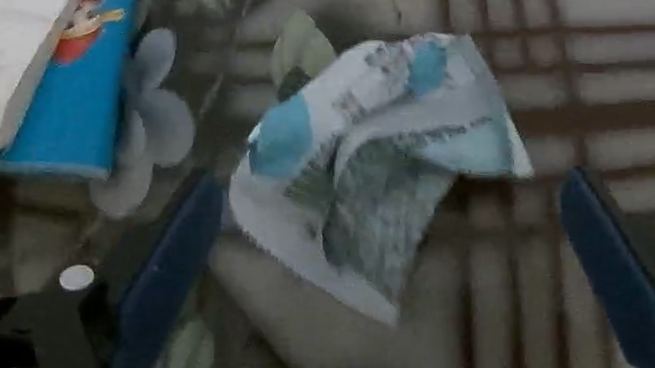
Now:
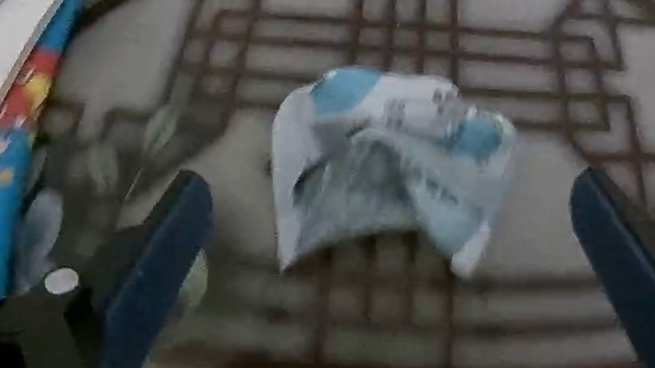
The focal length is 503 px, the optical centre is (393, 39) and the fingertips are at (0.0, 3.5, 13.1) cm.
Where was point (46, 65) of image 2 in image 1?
out of view
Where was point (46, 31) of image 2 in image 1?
out of view
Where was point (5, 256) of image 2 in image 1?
[116, 92]
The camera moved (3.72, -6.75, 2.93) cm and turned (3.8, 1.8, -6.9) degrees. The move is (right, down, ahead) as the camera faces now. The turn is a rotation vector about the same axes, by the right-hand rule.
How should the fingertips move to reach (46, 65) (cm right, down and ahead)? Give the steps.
Match in image 1: out of view, so can't triangulate
Depth by eye ≈ 19.1 cm
Right of the camera ≈ -16.0 cm
Down from the camera ≈ 1.2 cm
Offset = (right, down, depth) − fingertips = (-16.0, 1.2, 19.1) − (0.0, 3.5, 13.1) = (-16.0, -2.3, 6.0) cm
If I closed now, would that point be between the fingertips? no
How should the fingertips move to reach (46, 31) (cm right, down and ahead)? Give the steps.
Match in image 1: out of view, so can't triangulate
Depth by eye ≈ 19.8 cm
Right of the camera ≈ -16.5 cm
Down from the camera ≈ -0.4 cm
Offset = (right, down, depth) − fingertips = (-16.5, -0.4, 19.8) − (0.0, 3.5, 13.1) = (-16.5, -3.9, 6.7) cm
If I closed now, would that point be between the fingertips? no
